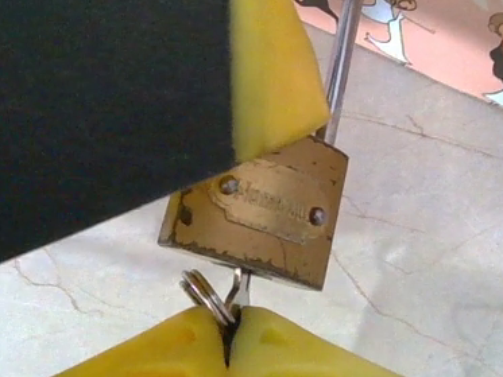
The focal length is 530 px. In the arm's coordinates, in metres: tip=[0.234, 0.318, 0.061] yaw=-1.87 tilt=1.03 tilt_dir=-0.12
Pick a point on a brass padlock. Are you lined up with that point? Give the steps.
Brass padlock: pixel (258, 210)
Going straight down, the gripper lands at: (226, 338)
Offset right in the picture ≈ 0.011 m
Offset up in the picture ≈ 0.017 m
Picture right, in the arm's axes = (cos(yaw), sin(yaw)) = (cos(-1.87), sin(-1.87)) = (-0.295, -0.956)
Picture up, in the arm's axes = (-sin(yaw), cos(yaw)) = (0.956, -0.295)
Move = offset right · picture right + offset up · picture up = 0.011 · (-0.295, -0.956) + 0.017 · (0.956, -0.295) = (0.013, -0.016) m
Target = tip + move = (0.234, 0.318) + (0.013, -0.016) = (0.247, 0.302) m
Distance to move = √(0.013² + (-0.016)²) = 0.021 m
Lined up (within 0.02 m)? 0.021 ≥ 0.02, so no
